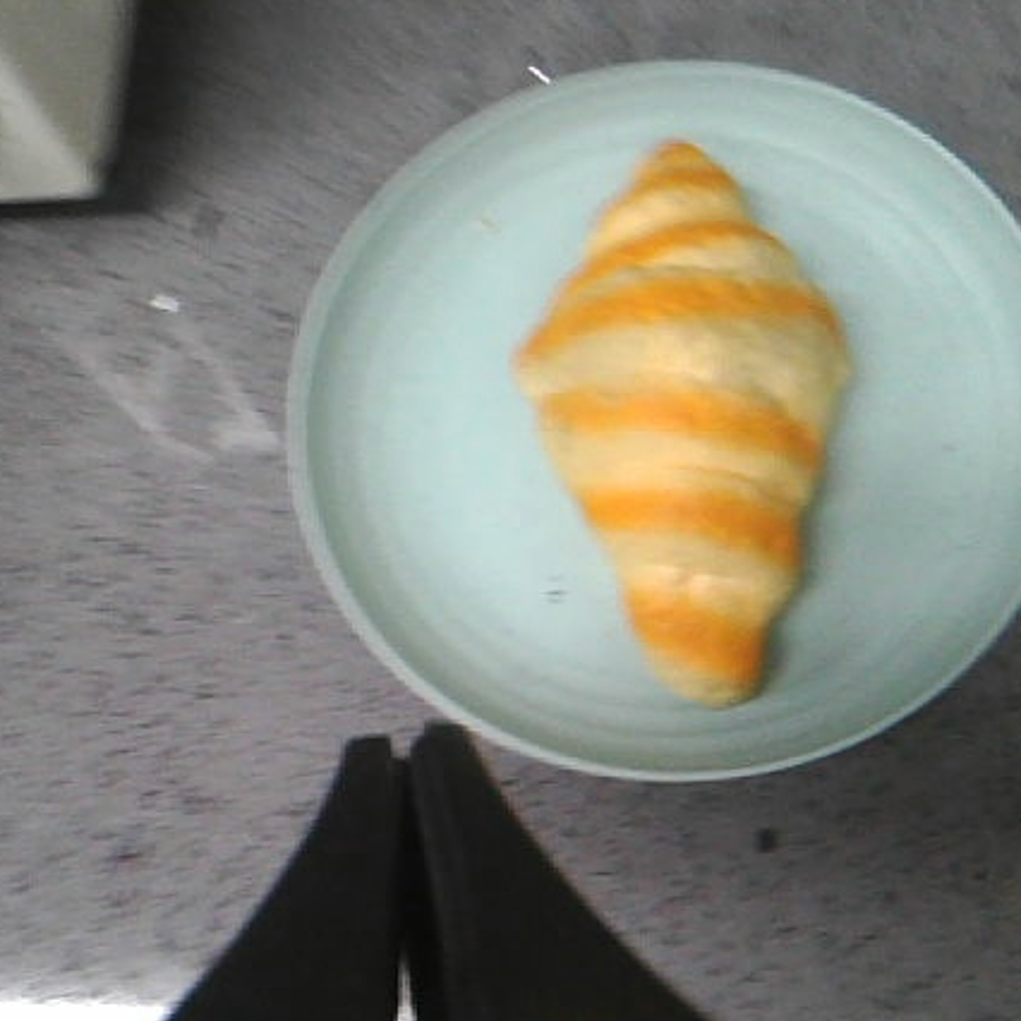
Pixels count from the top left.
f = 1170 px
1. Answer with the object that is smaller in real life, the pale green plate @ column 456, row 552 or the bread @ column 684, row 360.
The bread
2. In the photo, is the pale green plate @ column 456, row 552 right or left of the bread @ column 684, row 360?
Left
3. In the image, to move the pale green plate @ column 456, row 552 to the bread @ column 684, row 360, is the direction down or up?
Up
